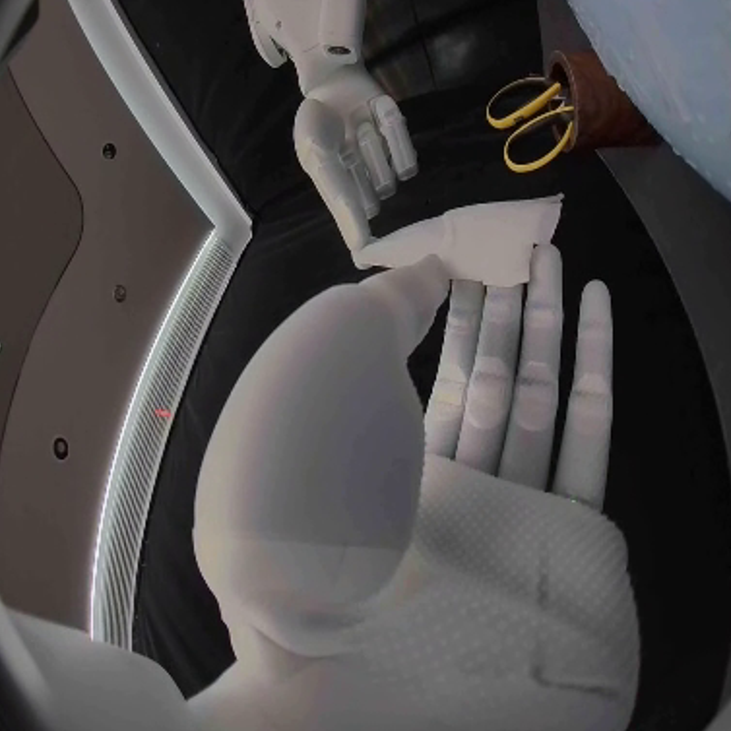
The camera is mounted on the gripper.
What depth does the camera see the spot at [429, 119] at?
0.92 meters
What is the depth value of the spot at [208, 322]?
1.33 meters
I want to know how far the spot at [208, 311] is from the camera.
1.33 meters
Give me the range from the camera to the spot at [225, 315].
1.26 meters
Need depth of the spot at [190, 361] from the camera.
1.26 meters
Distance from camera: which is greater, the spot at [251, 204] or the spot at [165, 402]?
the spot at [251, 204]
